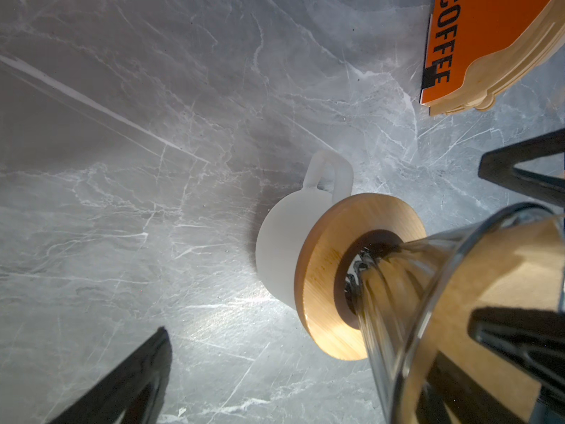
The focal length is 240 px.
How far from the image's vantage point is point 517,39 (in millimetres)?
194

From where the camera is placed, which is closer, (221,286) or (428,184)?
(221,286)

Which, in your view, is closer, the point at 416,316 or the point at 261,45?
the point at 416,316

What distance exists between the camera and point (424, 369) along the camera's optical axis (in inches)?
2.99

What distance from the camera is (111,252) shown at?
17.7cm

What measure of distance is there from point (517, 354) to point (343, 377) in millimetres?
254

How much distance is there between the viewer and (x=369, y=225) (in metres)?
0.140

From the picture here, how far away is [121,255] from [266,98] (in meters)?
0.163

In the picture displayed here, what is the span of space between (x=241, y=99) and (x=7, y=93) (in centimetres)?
14.2

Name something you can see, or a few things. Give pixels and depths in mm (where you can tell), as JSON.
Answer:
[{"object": "translucent white jug", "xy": [279, 235]}, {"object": "orange strip", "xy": [488, 48], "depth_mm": 211}, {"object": "wooden ring", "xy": [326, 264]}, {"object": "tan coffee filter", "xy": [506, 279]}]

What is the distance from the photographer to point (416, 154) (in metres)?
0.282

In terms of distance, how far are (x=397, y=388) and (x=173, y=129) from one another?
19.3 cm

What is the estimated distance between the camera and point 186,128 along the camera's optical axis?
184 millimetres

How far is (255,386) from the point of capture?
24.1 cm

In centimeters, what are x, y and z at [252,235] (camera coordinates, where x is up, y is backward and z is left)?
(-2.0, -21.7, 2.7)

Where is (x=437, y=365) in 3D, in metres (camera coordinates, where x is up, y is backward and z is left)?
(-0.045, -0.074, -0.048)

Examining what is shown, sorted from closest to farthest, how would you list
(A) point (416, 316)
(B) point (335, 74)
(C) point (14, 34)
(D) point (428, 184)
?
(A) point (416, 316), (C) point (14, 34), (B) point (335, 74), (D) point (428, 184)

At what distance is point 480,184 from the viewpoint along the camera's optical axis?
341 mm
